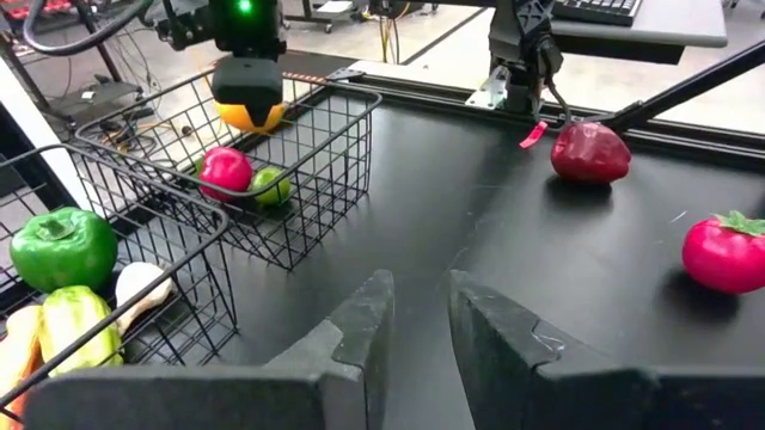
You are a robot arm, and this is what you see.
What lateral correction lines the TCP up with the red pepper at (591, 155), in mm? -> 229 mm to the right
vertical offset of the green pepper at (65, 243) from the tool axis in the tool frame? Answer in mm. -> 90 mm down
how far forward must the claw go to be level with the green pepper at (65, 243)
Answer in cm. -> 23.4 cm
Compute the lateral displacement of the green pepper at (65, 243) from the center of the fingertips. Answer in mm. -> 314 mm to the left
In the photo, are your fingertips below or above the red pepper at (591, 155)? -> below
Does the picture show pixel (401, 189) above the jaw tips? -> yes
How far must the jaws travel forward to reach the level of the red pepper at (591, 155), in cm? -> 35.3 cm
